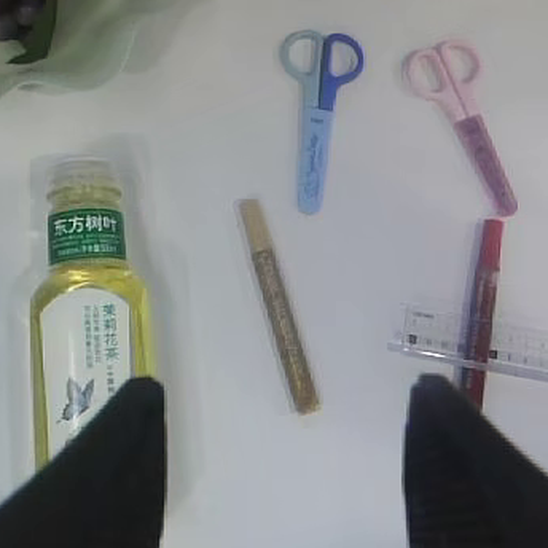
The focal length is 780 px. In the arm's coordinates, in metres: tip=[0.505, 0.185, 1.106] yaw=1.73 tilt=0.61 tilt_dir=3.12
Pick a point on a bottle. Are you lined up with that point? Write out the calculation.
Bottle: pixel (90, 306)
Going straight down, the gripper lands at: (200, 414)
Error right in the picture: about -0.059 m
Error up in the picture: about 0.052 m
Picture right, in the arm's axes = (cos(yaw), sin(yaw)) = (cos(1.73), sin(1.73)) = (-0.159, 0.987)
Picture up, in the arm's axes = (-sin(yaw), cos(yaw)) = (-0.987, -0.159)
Move = error right * picture right + error up * picture up = -0.059 * (-0.159, 0.987) + 0.052 * (-0.987, -0.159) = (-0.042, -0.067) m
New position = tip + move = (0.505, 0.185) + (-0.042, -0.067) = (0.463, 0.118) m
Length of the move = sqrt((-0.042)^2 + (-0.067)^2) = 0.079 m
Lined up (within 0.02 m)? 0.079 >= 0.02, so no
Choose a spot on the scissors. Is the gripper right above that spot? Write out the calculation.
Scissors: pixel (320, 83)
Going straight down, the gripper lands at: (200, 414)
Error right in the picture: about 0.069 m
Error up in the picture: about 0.206 m
Picture right, in the arm's axes = (cos(yaw), sin(yaw)) = (cos(1.73), sin(1.73)) = (-0.159, 0.987)
Picture up, in the arm's axes = (-sin(yaw), cos(yaw)) = (-0.987, -0.159)
Move = error right * picture right + error up * picture up = 0.069 * (-0.159, 0.987) + 0.206 * (-0.987, -0.159) = (-0.214, 0.035) m
New position = tip + move = (0.505, 0.185) + (-0.214, 0.035) = (0.291, 0.220) m
Length of the move = sqrt((-0.214)^2 + 0.035^2) = 0.217 m
Lined up (within 0.02 m)? 0.217 >= 0.02, so no
